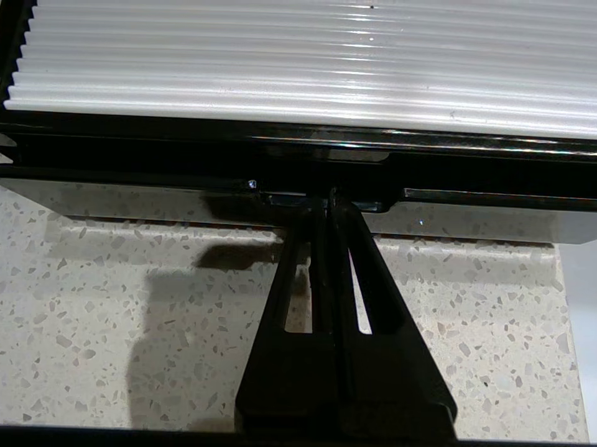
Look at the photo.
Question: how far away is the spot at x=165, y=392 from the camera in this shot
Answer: Somewhere near 16 cm.

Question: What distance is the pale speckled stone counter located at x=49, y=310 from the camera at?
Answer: It's 17 cm away.

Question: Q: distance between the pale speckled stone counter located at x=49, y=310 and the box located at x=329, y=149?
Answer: Somewhere around 14 cm.

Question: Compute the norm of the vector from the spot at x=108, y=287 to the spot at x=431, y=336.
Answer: Estimated: 14 cm.

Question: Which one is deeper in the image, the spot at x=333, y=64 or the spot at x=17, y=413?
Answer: The spot at x=17, y=413 sits farther back.

